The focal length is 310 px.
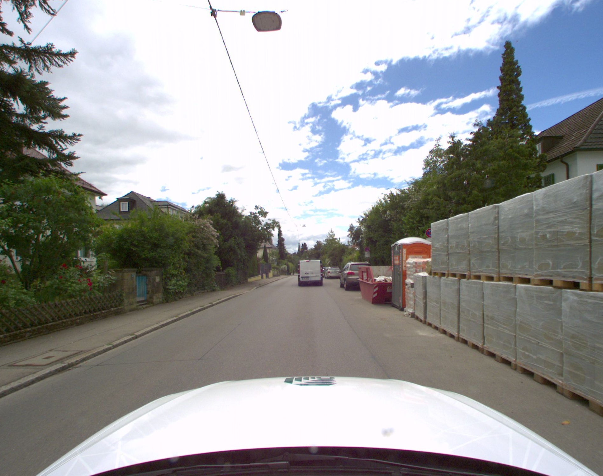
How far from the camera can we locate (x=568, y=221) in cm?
341

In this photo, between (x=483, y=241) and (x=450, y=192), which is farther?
(x=450, y=192)

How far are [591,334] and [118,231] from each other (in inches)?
554

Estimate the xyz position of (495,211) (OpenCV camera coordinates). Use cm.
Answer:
(305, -40, 483)

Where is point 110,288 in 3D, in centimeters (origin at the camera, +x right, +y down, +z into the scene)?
(-606, 159, 976)

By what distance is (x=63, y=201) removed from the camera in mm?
7812

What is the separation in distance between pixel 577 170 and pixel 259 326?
18334mm

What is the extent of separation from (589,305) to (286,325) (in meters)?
5.69

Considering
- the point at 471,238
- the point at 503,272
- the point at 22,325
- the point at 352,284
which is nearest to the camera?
the point at 503,272

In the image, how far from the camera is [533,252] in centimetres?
394

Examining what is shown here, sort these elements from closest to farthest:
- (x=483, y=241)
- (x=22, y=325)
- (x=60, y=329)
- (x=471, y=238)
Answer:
(x=483, y=241) < (x=471, y=238) < (x=22, y=325) < (x=60, y=329)

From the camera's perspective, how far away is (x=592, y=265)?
3101 mm

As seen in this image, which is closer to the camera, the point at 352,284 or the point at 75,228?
the point at 75,228

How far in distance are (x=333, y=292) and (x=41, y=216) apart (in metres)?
12.5

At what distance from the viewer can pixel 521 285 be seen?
4106 mm

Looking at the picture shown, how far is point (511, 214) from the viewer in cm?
447

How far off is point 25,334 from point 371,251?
2416 cm

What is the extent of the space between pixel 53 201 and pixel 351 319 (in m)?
8.05

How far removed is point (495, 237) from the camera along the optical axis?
190 inches

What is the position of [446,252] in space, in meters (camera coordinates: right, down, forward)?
(3.05, 0.32, 6.40)

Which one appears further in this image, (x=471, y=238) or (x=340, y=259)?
(x=340, y=259)

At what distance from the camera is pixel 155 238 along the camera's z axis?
12058 millimetres

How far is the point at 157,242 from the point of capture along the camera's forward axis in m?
12.0
